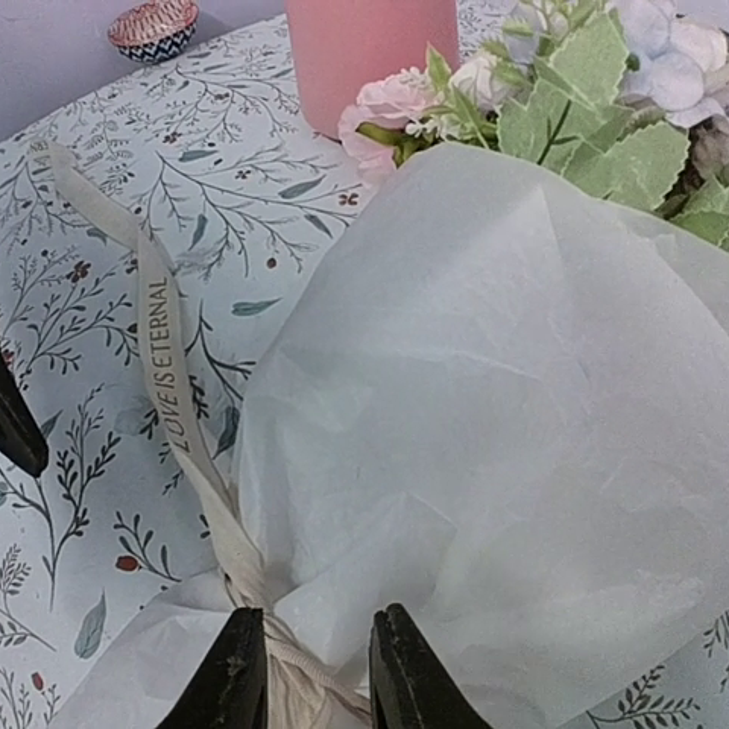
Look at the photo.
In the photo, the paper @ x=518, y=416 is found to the right of the gripper.
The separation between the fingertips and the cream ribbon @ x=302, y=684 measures 0.041 m.
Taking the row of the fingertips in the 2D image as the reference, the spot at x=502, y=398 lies above it.
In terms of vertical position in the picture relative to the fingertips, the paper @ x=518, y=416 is further up.
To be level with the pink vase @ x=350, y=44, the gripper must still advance 0.271 m.
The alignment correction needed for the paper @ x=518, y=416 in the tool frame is 0.048 m right and 0.026 m up.
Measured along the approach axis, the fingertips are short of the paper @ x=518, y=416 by 0.036 m.
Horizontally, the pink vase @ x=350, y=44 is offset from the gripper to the right.
